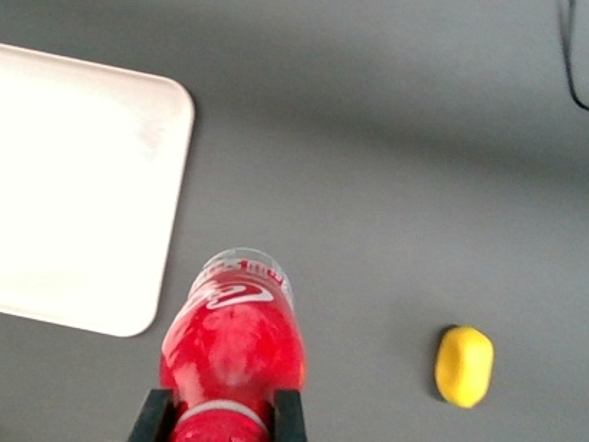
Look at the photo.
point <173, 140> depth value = 55.3 centimetres
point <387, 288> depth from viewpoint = 59.1 centimetres
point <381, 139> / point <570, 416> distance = 36.8 centimetres
